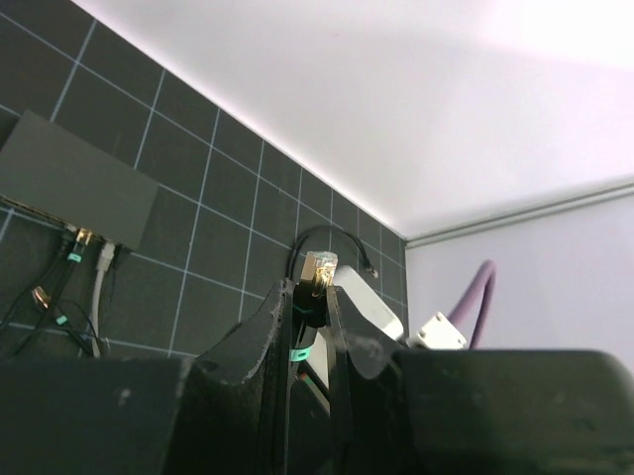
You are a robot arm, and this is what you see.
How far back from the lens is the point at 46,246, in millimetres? 409
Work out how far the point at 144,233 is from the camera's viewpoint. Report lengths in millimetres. 501
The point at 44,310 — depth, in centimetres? 39.3
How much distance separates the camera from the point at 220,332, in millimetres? 556
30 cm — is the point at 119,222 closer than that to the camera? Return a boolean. False
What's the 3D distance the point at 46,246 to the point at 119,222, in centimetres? 7.7
